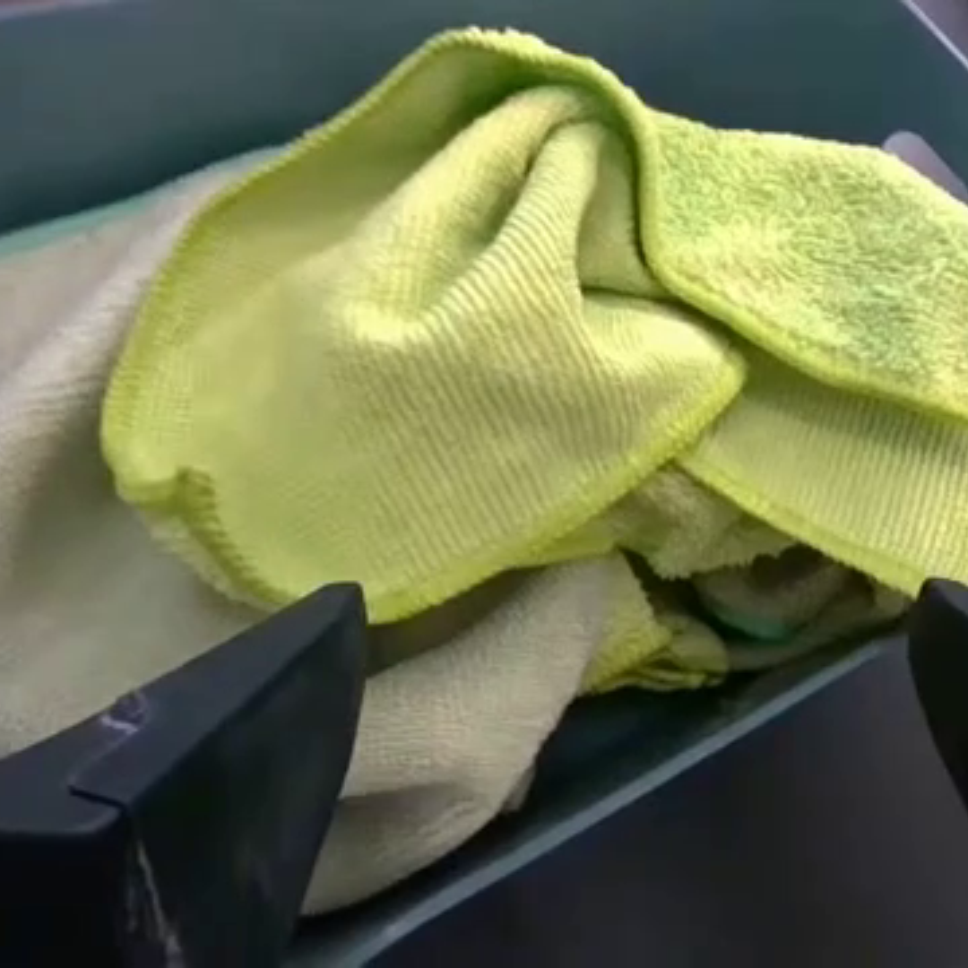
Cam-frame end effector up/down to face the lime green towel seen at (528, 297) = Up
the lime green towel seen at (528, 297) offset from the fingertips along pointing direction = 4.4 centimeters
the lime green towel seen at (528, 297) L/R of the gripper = Left
